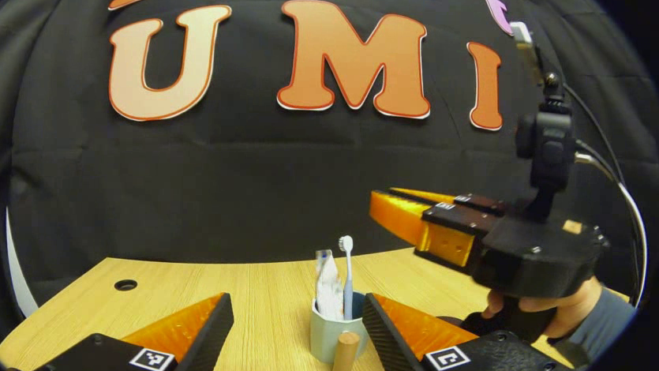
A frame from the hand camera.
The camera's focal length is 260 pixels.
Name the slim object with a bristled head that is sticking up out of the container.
It is a toothbrush.
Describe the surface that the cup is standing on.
A light wood-grain tabletop
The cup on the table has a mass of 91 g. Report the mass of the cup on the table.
91 g
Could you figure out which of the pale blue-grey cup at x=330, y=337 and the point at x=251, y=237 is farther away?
The point at x=251, y=237
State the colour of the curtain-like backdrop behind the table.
Black
